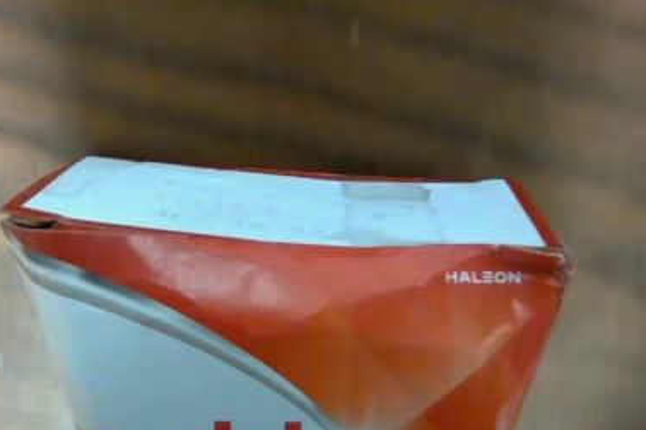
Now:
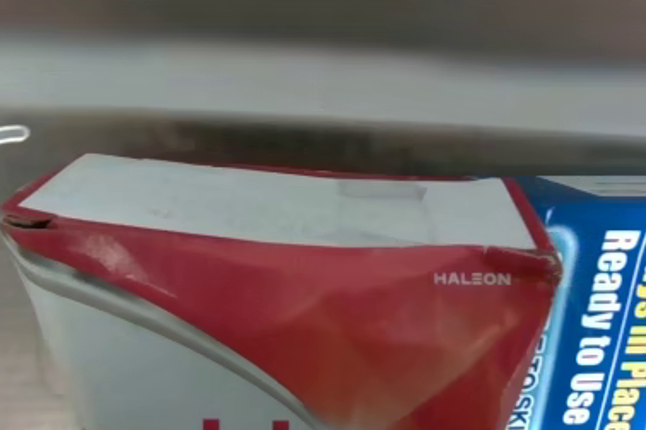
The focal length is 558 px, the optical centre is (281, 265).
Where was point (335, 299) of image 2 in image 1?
moved
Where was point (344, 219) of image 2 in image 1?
moved
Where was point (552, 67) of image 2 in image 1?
out of view
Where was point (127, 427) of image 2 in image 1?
moved
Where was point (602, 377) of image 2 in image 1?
out of view
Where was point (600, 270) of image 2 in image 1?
out of view
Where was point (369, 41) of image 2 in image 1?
out of view
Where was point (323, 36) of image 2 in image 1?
out of view
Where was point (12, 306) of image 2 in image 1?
out of view
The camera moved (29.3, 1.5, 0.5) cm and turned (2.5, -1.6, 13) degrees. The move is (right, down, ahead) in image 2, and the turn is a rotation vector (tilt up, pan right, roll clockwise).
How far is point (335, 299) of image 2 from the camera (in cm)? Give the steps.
Same point in image 1: it moved, so can't triangulate
Estimated depth ≈ 6.2 cm
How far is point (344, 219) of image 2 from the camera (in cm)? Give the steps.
Same point in image 1: it moved, so can't triangulate
Estimated depth ≈ 7.0 cm
